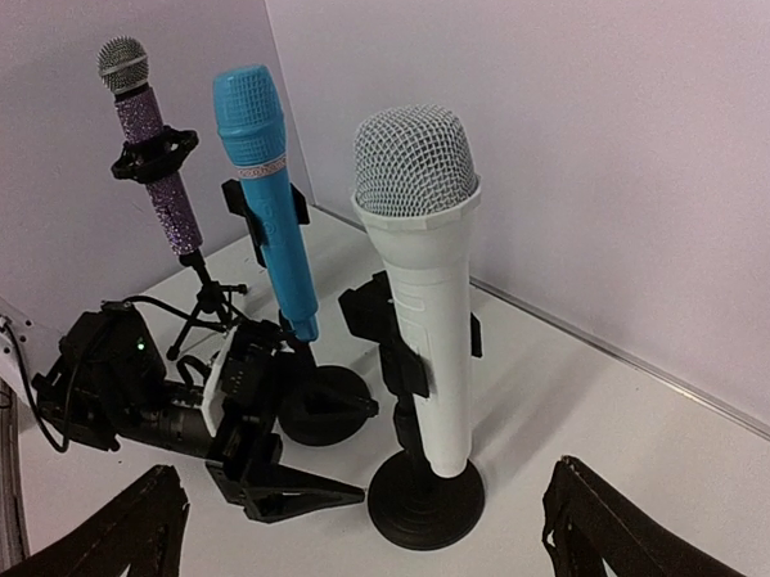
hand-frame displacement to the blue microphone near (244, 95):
71 mm to the left; 73 mm up; 211 mm forward
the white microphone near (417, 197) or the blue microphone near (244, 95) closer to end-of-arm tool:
white microphone
